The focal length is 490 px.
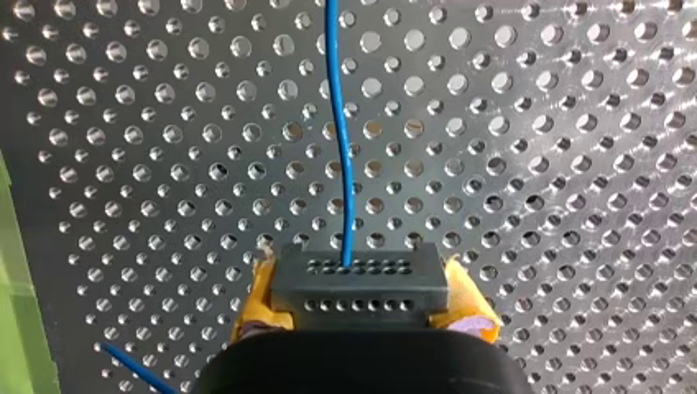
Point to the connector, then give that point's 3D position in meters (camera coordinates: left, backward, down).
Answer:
(359, 273), at (-0.002, -0.117, 0.015)

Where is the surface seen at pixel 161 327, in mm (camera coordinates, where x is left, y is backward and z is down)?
(111, -293, 69)

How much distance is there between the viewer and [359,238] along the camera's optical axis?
264 mm

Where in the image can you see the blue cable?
(347, 166)

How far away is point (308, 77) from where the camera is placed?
0.234 metres

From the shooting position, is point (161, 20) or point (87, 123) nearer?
point (161, 20)

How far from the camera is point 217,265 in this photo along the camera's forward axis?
10.83 inches

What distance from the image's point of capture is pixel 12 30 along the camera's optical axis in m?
0.233

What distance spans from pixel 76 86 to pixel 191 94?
57 millimetres

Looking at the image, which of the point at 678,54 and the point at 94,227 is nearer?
the point at 678,54

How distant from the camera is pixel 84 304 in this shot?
0.290 meters

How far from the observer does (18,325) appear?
0.299 meters

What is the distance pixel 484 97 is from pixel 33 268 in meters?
0.263

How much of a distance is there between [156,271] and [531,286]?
207mm

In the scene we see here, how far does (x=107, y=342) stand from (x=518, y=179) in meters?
0.255

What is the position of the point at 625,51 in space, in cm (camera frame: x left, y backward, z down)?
(-12.2, -22.1, -7.1)

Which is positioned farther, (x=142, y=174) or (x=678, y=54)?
(x=142, y=174)

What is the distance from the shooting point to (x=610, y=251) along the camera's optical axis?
0.849ft

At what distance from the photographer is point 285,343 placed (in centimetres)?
8.1
